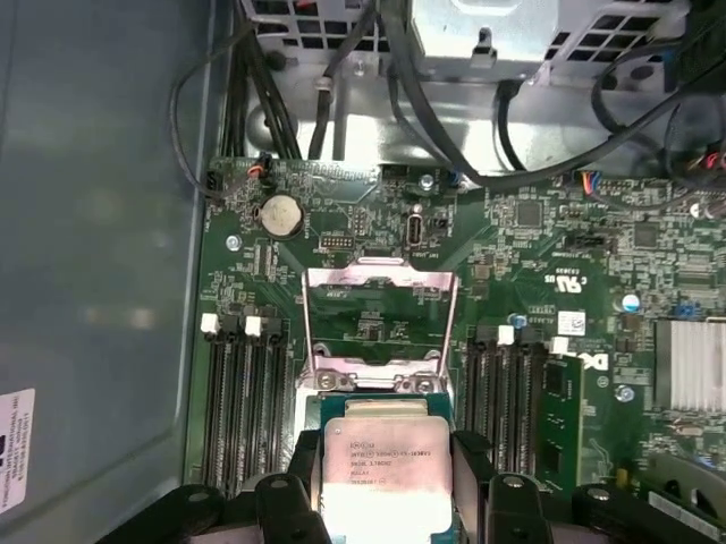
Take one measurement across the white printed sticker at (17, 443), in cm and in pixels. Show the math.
Physical span ≈ 3.0 cm
Opposite edges: (17, 392), (17, 503)
Span in pixels = 503 - 392 = 111 px
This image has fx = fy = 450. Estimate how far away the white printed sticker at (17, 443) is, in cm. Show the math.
Depth = focal length * physical span / span in pixels = 450 * 3.0 / 111 = 12.2 cm
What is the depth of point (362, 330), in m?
0.221
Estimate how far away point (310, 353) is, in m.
0.197
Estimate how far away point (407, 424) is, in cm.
15.6
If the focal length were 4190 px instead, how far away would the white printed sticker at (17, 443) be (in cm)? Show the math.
Depth = focal length * physical span / span in pixels = 4190 * 3.0 / 111 = 113.2 cm
